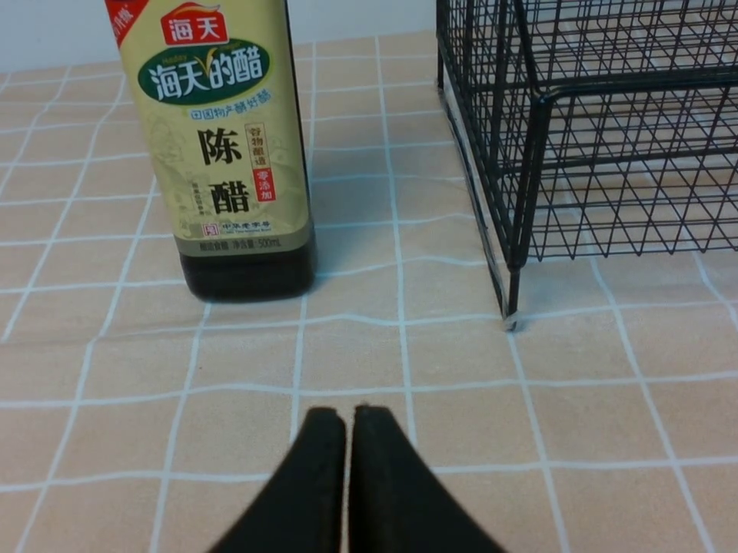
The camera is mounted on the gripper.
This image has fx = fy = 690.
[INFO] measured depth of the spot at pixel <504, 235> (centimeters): 30.9
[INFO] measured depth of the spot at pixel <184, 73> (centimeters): 26.2
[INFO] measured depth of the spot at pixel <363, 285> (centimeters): 34.8
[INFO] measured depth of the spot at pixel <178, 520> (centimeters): 25.3
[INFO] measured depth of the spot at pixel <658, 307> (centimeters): 32.9
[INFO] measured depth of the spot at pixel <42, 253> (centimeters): 38.3
